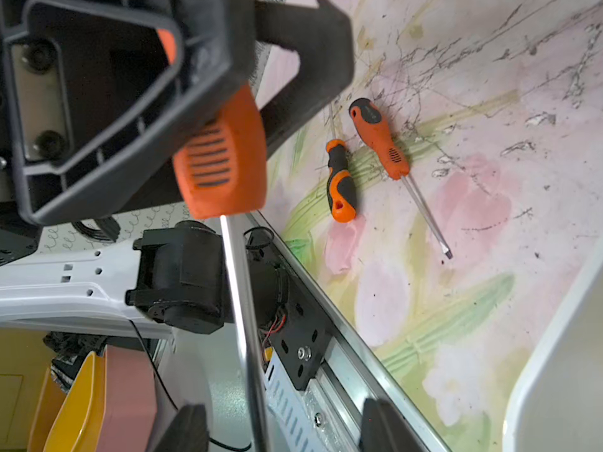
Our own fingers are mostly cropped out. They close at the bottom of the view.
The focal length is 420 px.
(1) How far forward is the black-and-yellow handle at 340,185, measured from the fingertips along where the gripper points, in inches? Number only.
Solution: 10.7
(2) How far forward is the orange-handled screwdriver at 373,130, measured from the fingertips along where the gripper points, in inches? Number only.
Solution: 10.6
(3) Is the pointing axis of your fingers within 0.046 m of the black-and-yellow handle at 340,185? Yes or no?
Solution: No
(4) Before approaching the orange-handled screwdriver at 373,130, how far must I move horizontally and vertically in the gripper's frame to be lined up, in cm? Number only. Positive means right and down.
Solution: (+7.7, +2.9)
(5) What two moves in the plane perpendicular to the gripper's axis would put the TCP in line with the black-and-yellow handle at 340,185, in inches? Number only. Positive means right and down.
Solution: (+2.1, +3.1)
